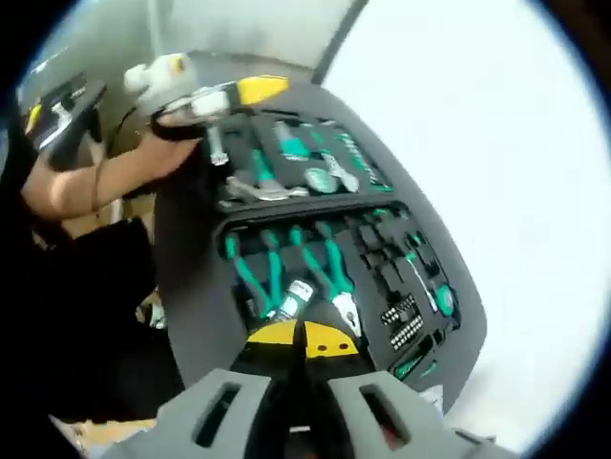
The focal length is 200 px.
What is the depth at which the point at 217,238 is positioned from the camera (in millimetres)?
199

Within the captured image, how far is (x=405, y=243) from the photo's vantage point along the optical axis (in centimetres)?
32.9

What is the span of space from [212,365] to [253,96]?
0.938 feet

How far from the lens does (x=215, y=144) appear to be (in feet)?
0.915

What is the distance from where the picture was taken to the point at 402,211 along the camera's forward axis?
0.380m

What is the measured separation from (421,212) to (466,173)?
21.2cm

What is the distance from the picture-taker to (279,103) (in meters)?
0.462

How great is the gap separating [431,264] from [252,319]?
0.340 m

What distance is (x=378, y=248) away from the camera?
295 millimetres

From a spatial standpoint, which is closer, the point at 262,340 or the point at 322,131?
the point at 262,340

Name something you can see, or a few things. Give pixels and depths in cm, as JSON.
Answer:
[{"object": "green-handled screwdriver", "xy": [432, 302], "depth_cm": 27.4}, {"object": "wrench", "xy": [219, 151], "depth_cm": 27.4}, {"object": "round green tape measure", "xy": [317, 179], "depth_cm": 31.3}, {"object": "open toolbox", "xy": [300, 260], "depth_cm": 23.1}, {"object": "dark tabletop", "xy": [167, 239], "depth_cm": 21.0}]

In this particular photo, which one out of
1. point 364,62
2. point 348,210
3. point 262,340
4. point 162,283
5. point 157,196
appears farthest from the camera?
point 364,62

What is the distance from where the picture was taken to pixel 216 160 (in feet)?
0.866

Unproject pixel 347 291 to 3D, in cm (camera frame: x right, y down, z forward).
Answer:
(5.4, 7.5, 23.2)

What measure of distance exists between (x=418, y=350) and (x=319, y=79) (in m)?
1.113

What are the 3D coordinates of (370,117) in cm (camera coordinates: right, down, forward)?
(26.5, -43.9, 67.5)

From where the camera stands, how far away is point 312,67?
2.551ft

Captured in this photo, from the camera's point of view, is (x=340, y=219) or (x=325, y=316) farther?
(x=340, y=219)
